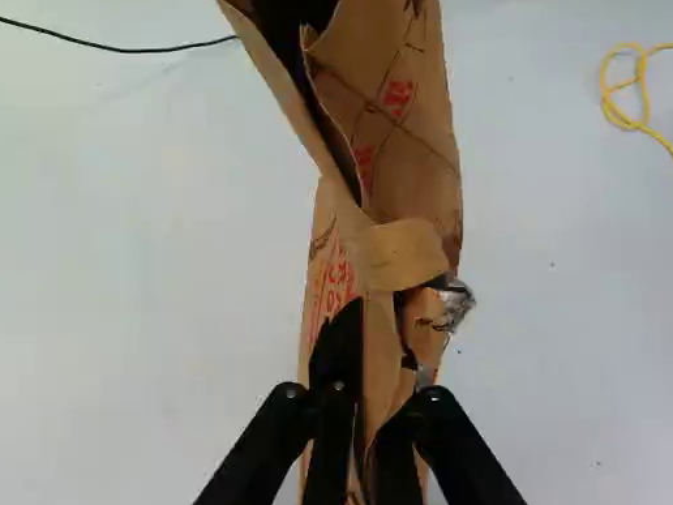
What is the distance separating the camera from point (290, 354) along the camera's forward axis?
727mm

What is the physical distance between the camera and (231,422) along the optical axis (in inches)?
27.40

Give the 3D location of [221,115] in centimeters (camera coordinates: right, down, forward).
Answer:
(-31.6, -37.7, 89.5)

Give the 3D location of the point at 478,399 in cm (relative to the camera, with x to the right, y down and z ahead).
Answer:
(32.3, 33.7, 67.3)

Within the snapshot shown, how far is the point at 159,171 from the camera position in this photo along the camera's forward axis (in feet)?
2.826

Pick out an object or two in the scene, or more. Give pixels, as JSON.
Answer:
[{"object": "crumpled brown paper grocery bag", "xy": [421, 133]}, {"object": "curled paper strip", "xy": [403, 257]}]

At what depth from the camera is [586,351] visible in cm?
68.2

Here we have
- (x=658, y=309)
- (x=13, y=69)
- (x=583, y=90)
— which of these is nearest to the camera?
(x=658, y=309)

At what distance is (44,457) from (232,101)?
96.9 centimetres

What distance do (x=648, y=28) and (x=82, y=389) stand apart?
6.222ft

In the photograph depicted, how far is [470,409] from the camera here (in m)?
0.670

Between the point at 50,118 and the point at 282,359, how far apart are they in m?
0.940

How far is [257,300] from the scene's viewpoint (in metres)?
0.761

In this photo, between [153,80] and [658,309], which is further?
[153,80]

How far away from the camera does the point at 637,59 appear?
2.883ft

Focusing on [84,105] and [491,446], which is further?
[84,105]

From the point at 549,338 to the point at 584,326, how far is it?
95mm

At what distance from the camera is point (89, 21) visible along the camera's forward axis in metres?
1.006
